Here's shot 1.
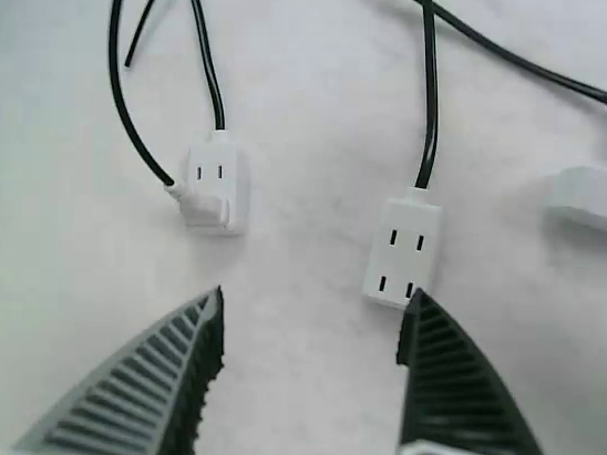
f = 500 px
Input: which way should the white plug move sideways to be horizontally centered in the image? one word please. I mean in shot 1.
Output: left
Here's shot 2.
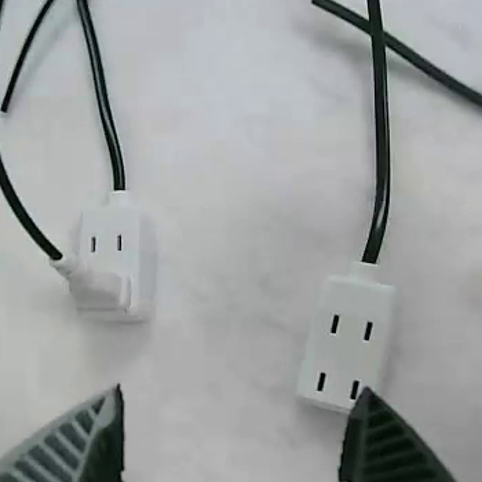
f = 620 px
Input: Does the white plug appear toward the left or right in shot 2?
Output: right
